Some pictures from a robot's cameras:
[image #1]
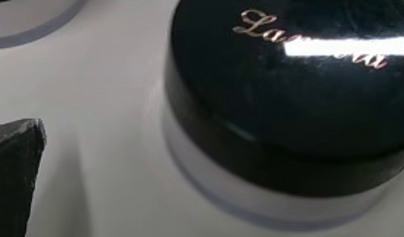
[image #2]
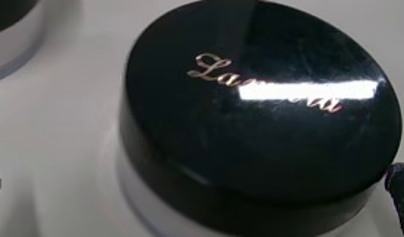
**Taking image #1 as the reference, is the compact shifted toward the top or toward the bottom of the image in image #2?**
toward the bottom

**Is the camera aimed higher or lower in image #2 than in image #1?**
higher

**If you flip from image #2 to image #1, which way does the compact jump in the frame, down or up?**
up

